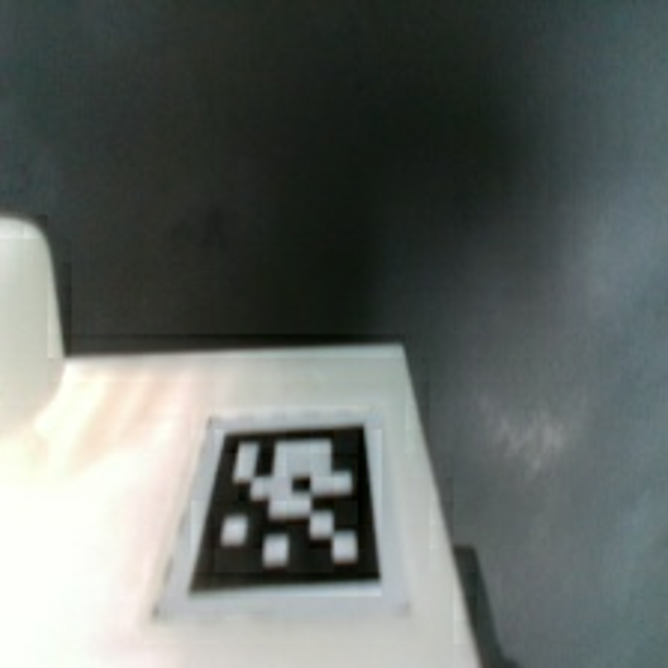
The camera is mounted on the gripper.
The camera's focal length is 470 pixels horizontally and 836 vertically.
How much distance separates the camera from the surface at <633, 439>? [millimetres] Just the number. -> 116
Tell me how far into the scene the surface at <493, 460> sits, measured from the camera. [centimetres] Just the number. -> 11.7
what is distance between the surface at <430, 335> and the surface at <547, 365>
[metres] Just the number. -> 0.028
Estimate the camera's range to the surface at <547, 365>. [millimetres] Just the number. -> 112
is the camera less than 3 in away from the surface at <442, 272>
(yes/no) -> No.
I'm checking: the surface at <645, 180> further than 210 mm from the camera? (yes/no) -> No.
